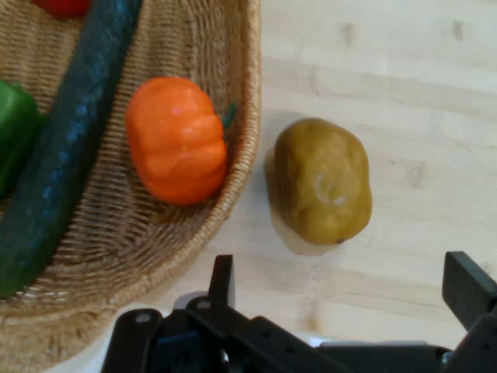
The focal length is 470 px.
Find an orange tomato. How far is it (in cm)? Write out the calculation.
Position in the image: (175, 139)
Opposite edges: (165, 76), (188, 204)
Apparent span = √((188 - 165)² + (204 - 76)²) = 130 px
Real span ≈ 8.2 cm
Distance from the camera = focal length × real span / apparent span = 470 × 8.2 / 130 = 29.6 cm
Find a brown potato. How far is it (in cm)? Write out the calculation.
Position in the image: (321, 181)
Opposite edges: (319, 119), (319, 245)
Apparent span = 245 - 119 = 126 px
Real span ≈ 8.9 cm
Distance from the camera = focal length × real span / apparent span = 470 × 8.9 / 126 = 33.2 cm
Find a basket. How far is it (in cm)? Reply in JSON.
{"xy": [233, 168], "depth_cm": 28.3}
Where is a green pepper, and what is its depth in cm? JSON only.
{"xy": [15, 133], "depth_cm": 30.1}
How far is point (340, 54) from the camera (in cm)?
40.8
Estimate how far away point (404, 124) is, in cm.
38.7
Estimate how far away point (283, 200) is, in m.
0.330
